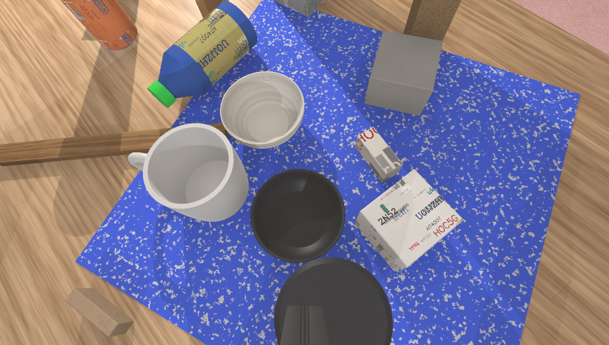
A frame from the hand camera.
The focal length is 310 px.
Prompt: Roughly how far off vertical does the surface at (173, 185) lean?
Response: 4°

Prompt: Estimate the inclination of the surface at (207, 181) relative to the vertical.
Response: 90°

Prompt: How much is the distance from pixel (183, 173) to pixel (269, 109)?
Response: 12 centimetres

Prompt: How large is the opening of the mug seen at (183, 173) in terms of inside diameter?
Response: 7 centimetres

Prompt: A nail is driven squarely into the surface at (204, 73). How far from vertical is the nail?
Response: 71°

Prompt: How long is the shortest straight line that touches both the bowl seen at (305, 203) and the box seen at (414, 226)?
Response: 1 centimetre

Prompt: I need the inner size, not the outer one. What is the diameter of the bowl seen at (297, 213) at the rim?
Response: 9 centimetres

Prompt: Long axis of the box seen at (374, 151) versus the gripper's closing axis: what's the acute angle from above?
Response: 59°

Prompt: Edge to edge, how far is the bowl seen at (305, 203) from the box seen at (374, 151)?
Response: 5 centimetres

